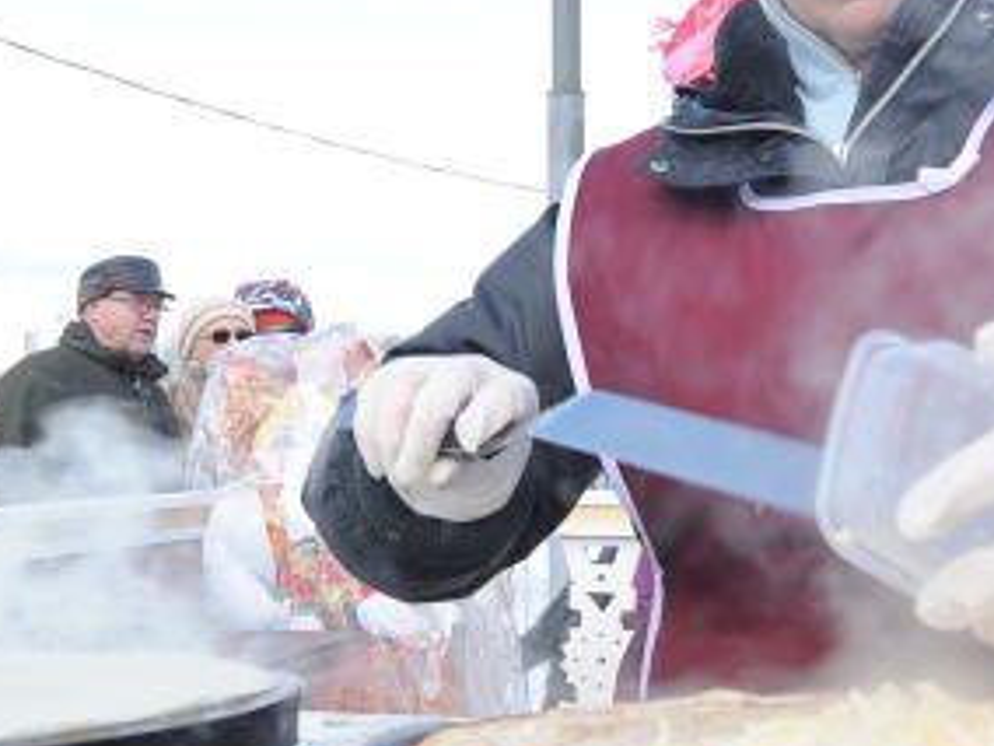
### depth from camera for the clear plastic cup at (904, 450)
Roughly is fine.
73 centimeters.

